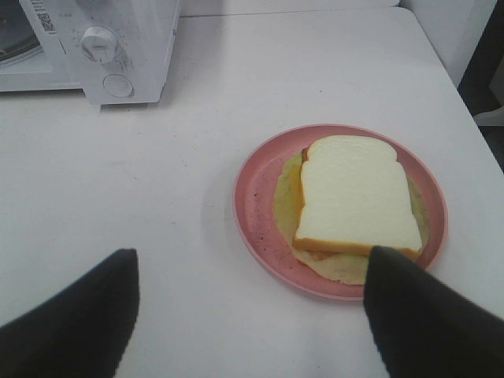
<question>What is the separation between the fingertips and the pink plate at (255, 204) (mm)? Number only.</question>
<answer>299</answer>
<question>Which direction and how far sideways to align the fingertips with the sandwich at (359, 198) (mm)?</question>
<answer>right by 104</answer>
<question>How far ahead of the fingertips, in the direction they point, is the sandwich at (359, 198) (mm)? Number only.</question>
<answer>227</answer>
